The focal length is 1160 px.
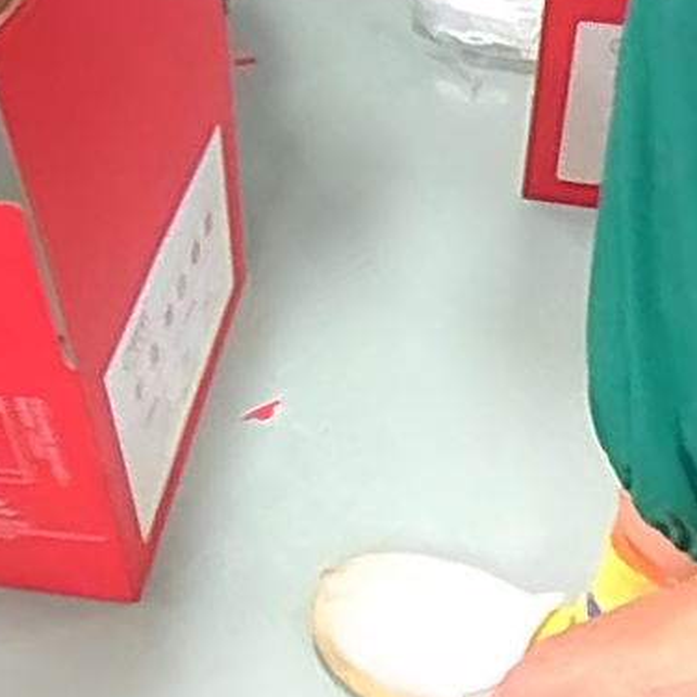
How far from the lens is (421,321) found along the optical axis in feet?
3.087

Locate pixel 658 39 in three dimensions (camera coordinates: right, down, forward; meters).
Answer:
(0.109, -0.108, 0.405)

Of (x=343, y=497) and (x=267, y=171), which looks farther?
(x=267, y=171)

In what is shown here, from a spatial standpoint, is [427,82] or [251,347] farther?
[427,82]

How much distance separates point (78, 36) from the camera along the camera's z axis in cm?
55.4

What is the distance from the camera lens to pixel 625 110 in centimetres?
42.7

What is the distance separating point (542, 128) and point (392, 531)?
0.377 meters

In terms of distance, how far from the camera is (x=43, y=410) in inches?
22.77

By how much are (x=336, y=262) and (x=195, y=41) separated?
305 millimetres

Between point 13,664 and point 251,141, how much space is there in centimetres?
54.6

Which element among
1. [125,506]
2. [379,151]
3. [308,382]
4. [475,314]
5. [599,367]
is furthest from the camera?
[379,151]

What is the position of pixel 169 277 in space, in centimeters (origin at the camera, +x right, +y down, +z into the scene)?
(-10.6, -4.3, 68.6)

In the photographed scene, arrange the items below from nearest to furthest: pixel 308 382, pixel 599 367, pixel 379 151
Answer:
pixel 599 367 < pixel 308 382 < pixel 379 151

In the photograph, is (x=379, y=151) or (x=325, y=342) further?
(x=379, y=151)

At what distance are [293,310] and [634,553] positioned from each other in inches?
17.82

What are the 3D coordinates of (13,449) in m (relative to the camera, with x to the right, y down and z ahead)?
(-0.175, 0.053, 0.605)

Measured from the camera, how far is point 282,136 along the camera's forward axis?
1076 mm

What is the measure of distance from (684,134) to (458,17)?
31.29 inches

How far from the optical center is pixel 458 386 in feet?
2.892

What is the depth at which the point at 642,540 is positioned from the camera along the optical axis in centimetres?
51.7

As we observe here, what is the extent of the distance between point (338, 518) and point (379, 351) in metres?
0.185

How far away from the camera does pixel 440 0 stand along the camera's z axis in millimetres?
1154

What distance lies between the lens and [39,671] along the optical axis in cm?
66.9
